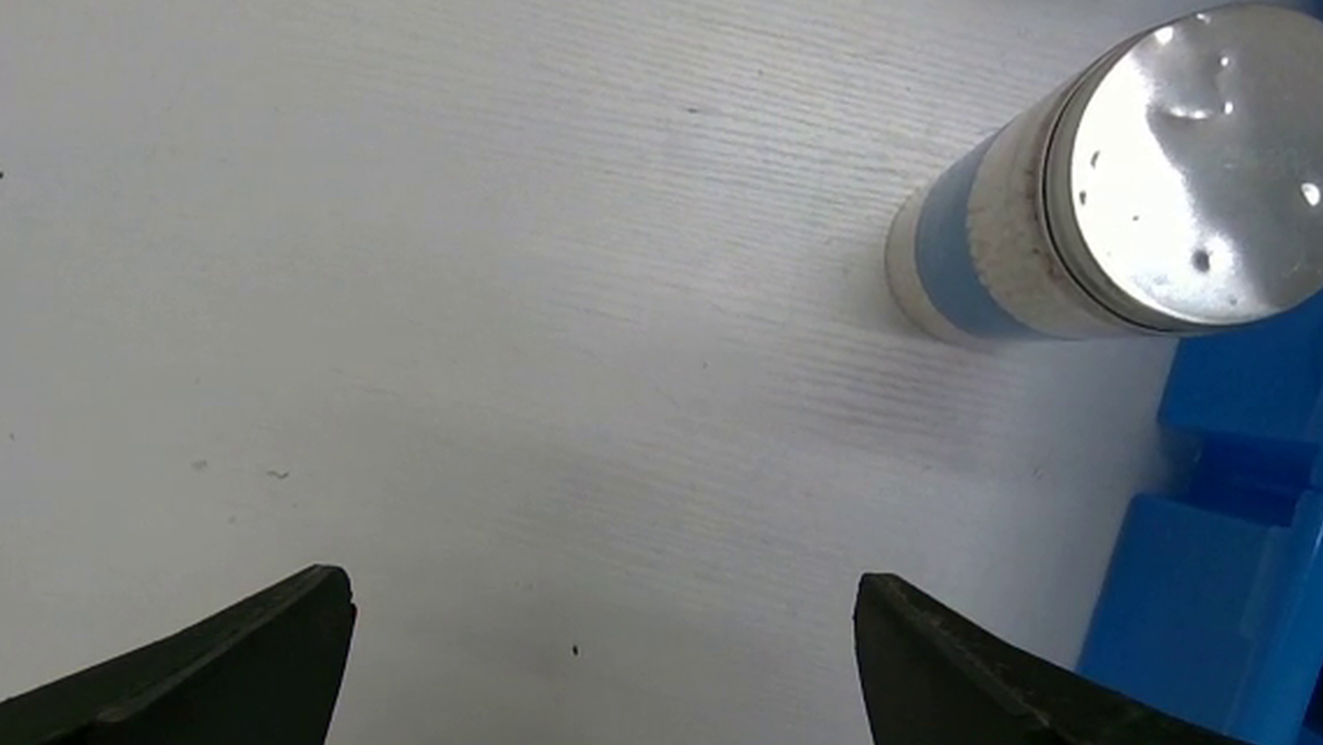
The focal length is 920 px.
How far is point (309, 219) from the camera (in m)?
0.322
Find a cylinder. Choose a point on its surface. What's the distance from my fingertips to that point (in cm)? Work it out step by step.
Where the fingertips would meet: pixel (597, 592), depth ≈ 14.9 cm
Cylinder: pixel (1191, 189), depth ≈ 16.3 cm
Forward = object depth - fingertip depth = 16.3 - 14.9 = 1.4 cm
Right of the fingertips ≈ 10.7 cm
Down from the fingertips ≈ -7.1 cm
Distance = √(forward² + right² + down²) = √(1.4² + 10.7² + (-7.1)²) = 12.9 cm
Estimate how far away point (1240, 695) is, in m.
0.224
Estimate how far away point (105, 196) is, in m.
0.325
